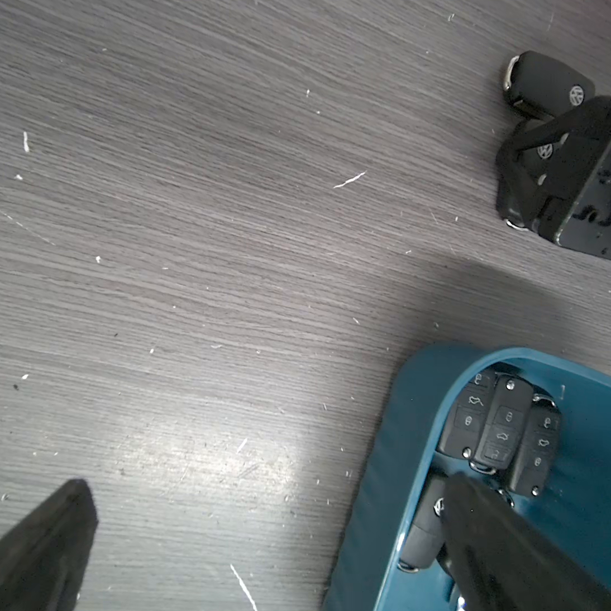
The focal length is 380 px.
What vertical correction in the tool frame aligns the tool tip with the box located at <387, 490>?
0.106 meters down.

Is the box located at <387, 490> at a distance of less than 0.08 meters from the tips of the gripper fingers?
No.

